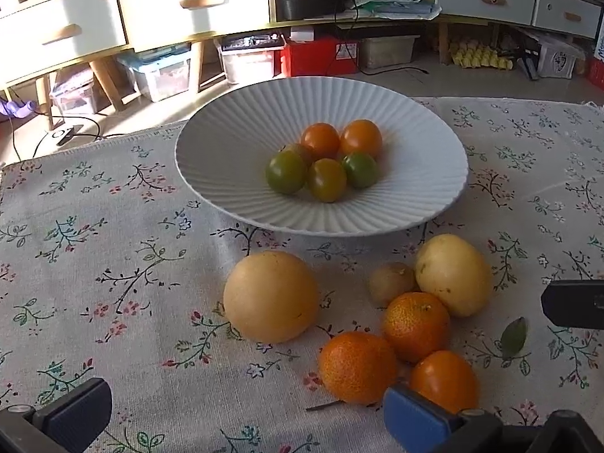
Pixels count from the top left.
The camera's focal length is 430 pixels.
With respect to the white ribbed plate seen at x=226, y=148, where is the loose green leaf in depth from the camera: closer or farther?
Answer: closer
Quick one: is the white ribbed plate seen at x=226, y=148 closer to the lens than the pale yellow fruit seen at x=454, y=275, or farther?
Answer: farther
In camera terms, the target is the floral cloth seen at x=78, y=262: what left/right, up/down and forward/back move should the loose green leaf seen at x=514, y=334 make to get there? No need to be exact.
Answer: left by 27 centimeters, up by 4 centimeters, forward by 6 centimeters
Given a maximum jaw aperture of 2 centimeters, is the large yellow-orange fruit seen at x=271, y=303 narrow enough to be grasped between the jaws?
Answer: no
From the camera's view, to reach the white ribbed plate seen at x=226, y=148, which way must the pale yellow fruit seen at x=454, y=275 travel horizontally?
Answer: left
